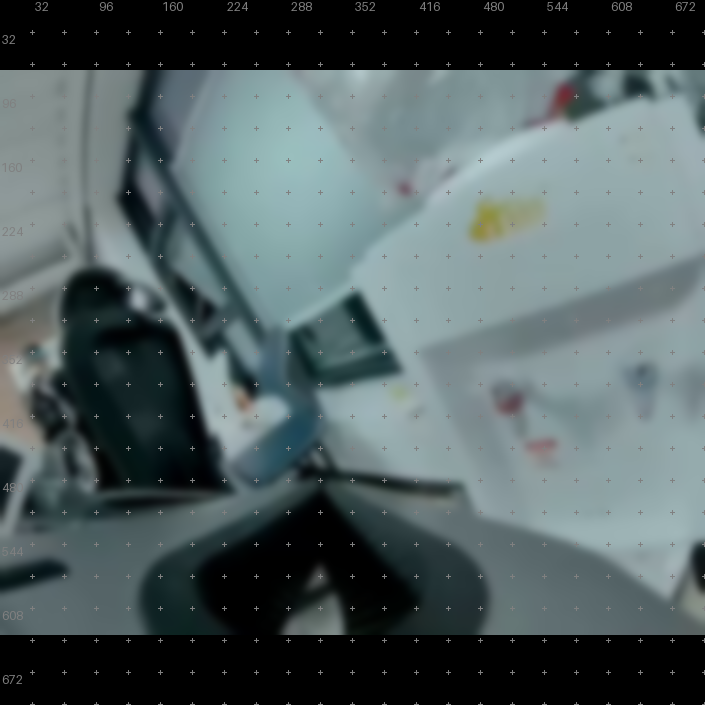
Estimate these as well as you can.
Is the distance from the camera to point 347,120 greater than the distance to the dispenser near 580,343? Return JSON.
{"value": true}
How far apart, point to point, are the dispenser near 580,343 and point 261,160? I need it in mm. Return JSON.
{"value_mm": 1379}
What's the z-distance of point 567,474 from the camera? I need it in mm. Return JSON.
{"value_mm": 283}
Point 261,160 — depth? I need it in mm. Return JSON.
{"value_mm": 1109}
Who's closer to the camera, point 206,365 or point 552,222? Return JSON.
{"value": "point 552,222"}
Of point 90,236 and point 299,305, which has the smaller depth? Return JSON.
{"value": "point 299,305"}
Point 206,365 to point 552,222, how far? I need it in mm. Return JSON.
{"value_mm": 2560}
